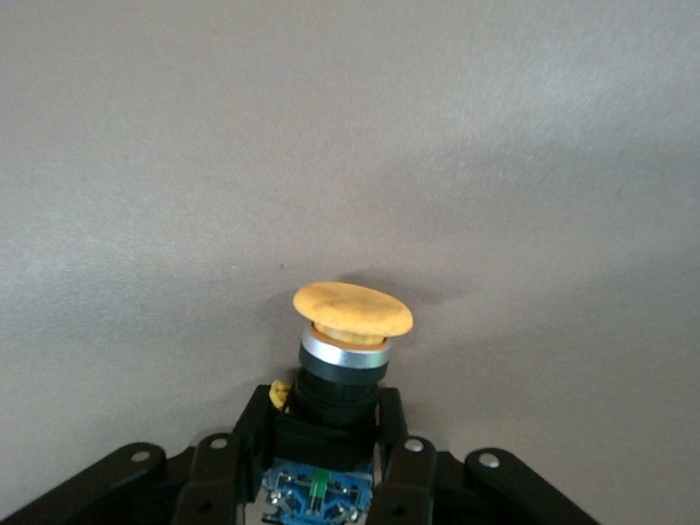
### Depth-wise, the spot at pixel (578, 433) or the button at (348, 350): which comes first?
The button at (348, 350)

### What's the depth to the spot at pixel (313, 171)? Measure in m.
0.16 metres

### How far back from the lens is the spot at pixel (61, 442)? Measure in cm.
17 centimetres

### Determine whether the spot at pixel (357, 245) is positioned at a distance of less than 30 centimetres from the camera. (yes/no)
Yes

